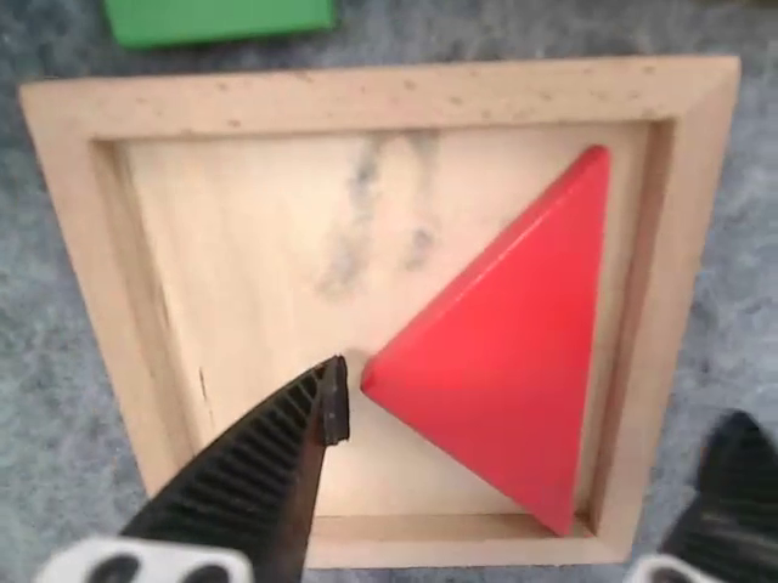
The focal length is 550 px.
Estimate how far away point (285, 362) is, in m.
0.141
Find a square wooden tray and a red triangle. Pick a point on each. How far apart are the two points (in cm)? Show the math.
Square wooden tray: at (366, 91), depth ≈ 10.9 cm
Red triangle: at (511, 352), depth ≈ 12.8 cm
Offset in the image plane ≈ 6.3 cm
Depth offset = 12.8 - 10.9 = 1.9 cm
Straight-line distance = √(offset in the image plane² + depth offset²) = √(6.3² + 1.9²) = 6.6 cm
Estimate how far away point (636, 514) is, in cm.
15.3
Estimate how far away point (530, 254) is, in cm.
11.9
